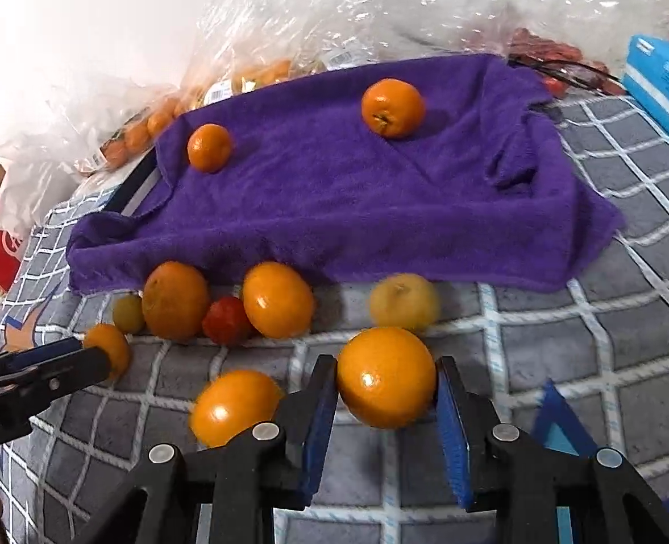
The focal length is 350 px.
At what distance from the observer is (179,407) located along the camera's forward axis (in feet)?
0.496

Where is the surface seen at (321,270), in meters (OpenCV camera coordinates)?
(-0.006, -0.001, 0.164)

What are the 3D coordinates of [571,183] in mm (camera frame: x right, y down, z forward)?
(100, -39, 121)

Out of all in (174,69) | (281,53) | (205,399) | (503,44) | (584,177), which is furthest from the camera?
(174,69)

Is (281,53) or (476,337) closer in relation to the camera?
(476,337)

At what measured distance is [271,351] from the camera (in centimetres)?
15.7

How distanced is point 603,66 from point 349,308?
33.8cm

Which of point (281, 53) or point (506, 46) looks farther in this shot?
point (281, 53)

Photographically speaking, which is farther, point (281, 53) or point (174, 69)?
point (174, 69)

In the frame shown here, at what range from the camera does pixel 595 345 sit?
10.3 centimetres

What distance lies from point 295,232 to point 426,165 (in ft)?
0.322

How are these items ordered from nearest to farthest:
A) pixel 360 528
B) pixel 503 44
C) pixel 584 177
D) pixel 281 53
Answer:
pixel 360 528, pixel 584 177, pixel 503 44, pixel 281 53

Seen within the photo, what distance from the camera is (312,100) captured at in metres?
0.294

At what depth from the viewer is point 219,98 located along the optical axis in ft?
1.214

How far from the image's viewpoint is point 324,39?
0.980 ft

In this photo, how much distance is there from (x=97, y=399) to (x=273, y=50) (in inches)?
15.07

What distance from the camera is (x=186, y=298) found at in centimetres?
16.6

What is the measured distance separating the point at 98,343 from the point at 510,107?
286 millimetres

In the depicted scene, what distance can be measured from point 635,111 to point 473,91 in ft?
0.441

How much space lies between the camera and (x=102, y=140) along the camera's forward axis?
36.1 cm

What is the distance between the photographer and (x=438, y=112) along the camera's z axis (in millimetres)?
239

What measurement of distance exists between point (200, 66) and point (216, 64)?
0.026 m

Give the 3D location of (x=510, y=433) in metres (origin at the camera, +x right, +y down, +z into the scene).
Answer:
(0.040, 0.038, 0.068)
